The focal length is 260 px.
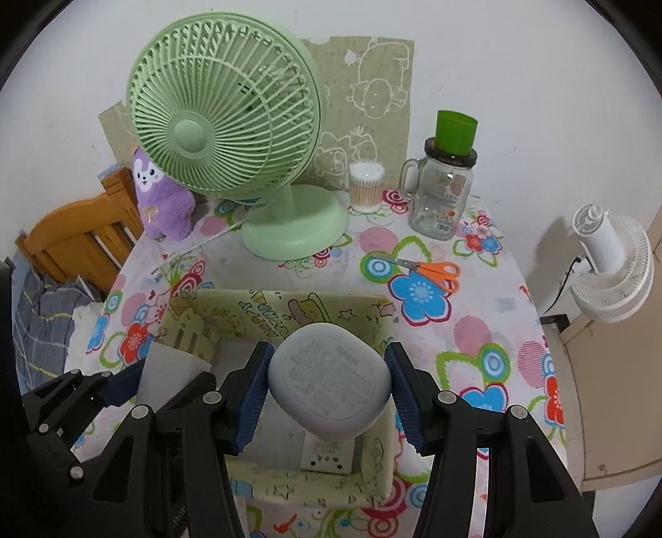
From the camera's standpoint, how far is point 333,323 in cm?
21.6

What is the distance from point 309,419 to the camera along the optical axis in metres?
0.089

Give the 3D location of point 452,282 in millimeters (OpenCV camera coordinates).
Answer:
(164, -2, 314)

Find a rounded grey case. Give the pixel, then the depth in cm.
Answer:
(329, 385), 9.5 cm

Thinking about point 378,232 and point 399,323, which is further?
point 378,232

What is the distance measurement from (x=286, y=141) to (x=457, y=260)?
0.917ft

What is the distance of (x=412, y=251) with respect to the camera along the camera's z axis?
35.0 centimetres

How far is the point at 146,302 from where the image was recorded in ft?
1.086

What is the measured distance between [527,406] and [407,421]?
252 mm

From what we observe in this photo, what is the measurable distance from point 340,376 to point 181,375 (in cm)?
9.6

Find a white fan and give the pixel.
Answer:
[608,265]

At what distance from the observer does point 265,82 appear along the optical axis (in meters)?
0.139

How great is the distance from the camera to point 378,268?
0.337 m

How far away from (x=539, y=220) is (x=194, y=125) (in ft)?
2.370

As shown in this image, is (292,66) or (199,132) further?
(199,132)

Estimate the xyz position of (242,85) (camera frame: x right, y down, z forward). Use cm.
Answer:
(-6.3, -14.3, 13.5)

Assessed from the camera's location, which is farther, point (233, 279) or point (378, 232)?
point (378, 232)

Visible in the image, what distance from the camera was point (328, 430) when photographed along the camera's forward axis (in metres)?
0.088

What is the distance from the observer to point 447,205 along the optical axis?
0.304m
